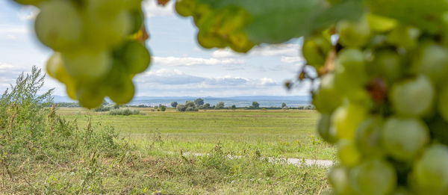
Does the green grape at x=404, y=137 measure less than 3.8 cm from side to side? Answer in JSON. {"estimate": true}
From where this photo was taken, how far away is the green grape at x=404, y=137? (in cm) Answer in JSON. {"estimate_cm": 20.8}
